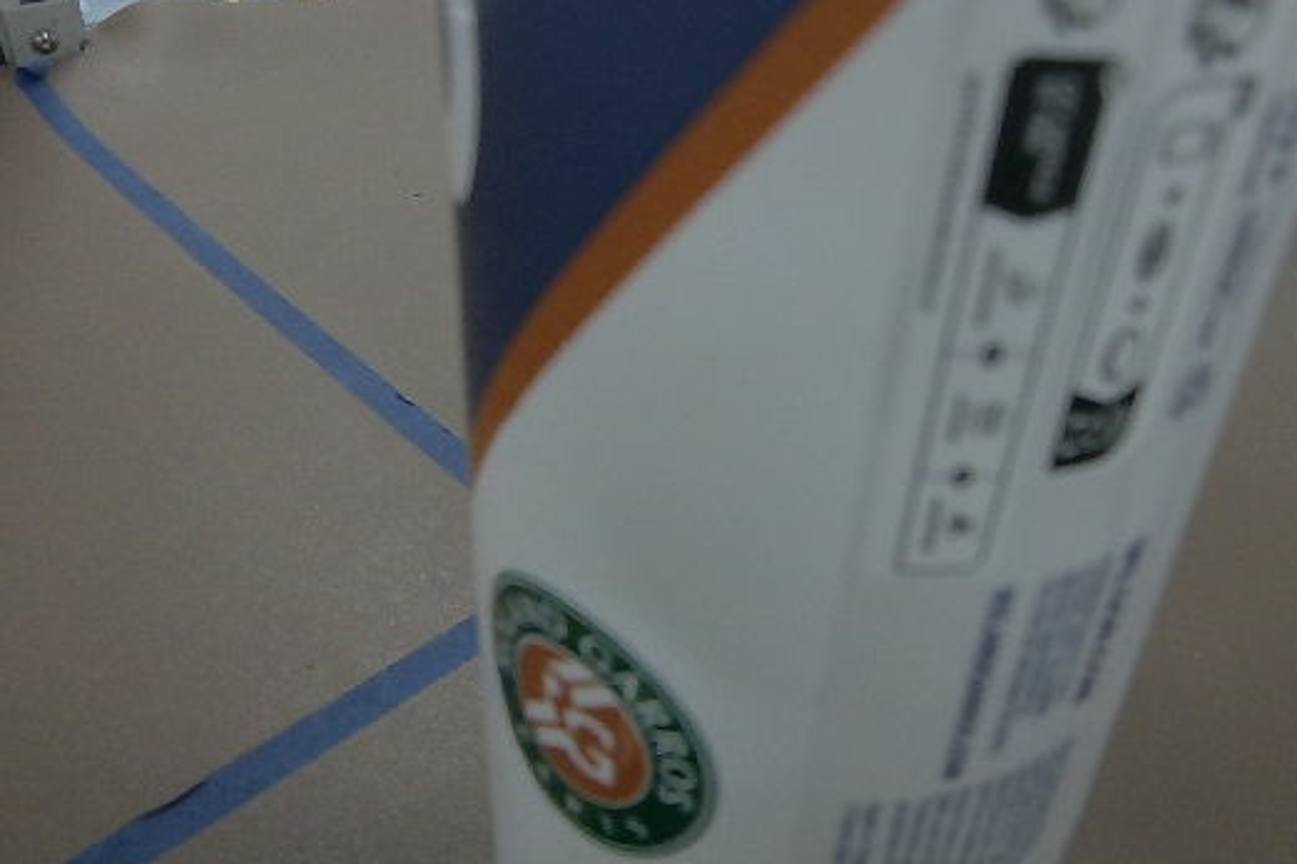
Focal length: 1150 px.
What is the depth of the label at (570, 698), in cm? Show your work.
True span ≈ 2.8 cm
Endpoints: (493, 601), (686, 842)
Apparent span = √((686 - 493)² + (842 - 601)²) = 309 px
Depth = focal length × true span / apparent span = 1150 × 2.8 / 309 = 10.4 cm
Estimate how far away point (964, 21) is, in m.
0.062
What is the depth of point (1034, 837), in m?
0.126
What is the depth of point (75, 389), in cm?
31.7
